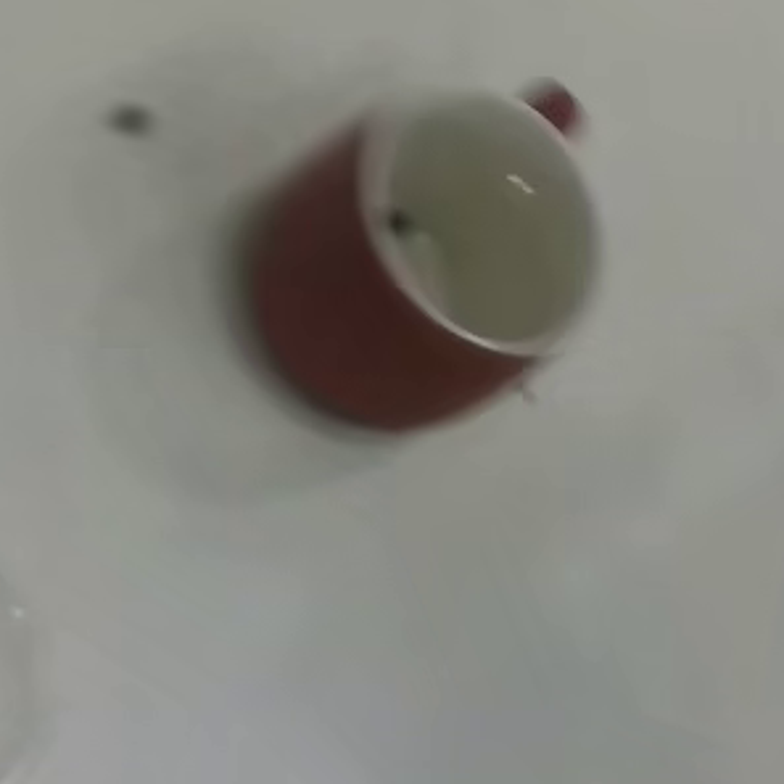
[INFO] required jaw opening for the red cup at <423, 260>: 4.0 in
